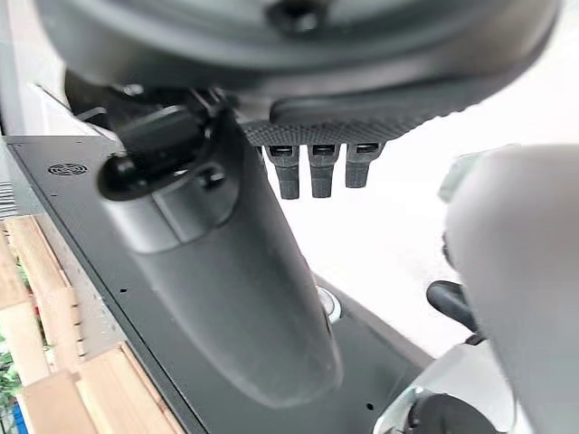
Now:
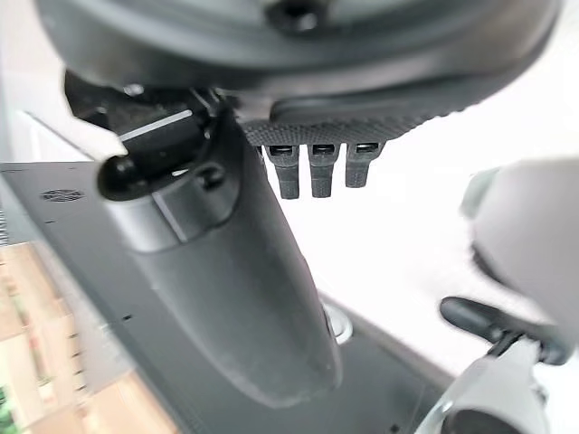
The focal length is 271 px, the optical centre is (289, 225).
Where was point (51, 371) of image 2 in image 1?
[53, 338]
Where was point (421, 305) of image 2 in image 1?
[409, 290]
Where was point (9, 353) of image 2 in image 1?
[14, 319]
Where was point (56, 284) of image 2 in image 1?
[59, 256]
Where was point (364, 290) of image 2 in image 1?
[355, 274]
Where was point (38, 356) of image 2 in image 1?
[42, 323]
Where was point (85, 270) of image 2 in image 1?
[85, 244]
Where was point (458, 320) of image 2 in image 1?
[443, 305]
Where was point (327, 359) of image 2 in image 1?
on the gripper
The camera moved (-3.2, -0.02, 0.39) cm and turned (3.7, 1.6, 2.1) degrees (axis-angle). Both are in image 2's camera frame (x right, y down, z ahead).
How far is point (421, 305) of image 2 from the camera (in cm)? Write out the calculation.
Same point in image 1: (409, 290)
Lens distortion: small
With the camera's turn undone = (409, 290) rotated by (-3.7, -1.6, -2.1) degrees = (405, 304)
Shift in x = 405 - 421 = -16 px
Pixels from centre = 405 - 289 = 116 px
Depth = (focal length · move right - pixels from centre · move ahead) / shift = (271 · (-3.2) - 116 · 0.39) / (-16) = (-867.2 - 45.24) / (-16) = -912.44 / (-16) = 57.0 cm
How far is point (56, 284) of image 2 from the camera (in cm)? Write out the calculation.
Same point in image 1: (59, 256)
Lens distortion: small
With the camera's turn undone = (59, 256) rotated by (-3.7, -1.6, -2.1) degrees = (45, 284)
Shift in x = 45 - 56 = -11 px
Pixels from centre = 45 - 289 = -244 px
Depth = (focal length · move right - pixels from centre · move ahead) / shift = (271 · (-3.2) - (-244) · 0.39) / (-11) = (-867.2 - (-95.16)) / (-11) = -772.04 / (-11) = 70.2 cm
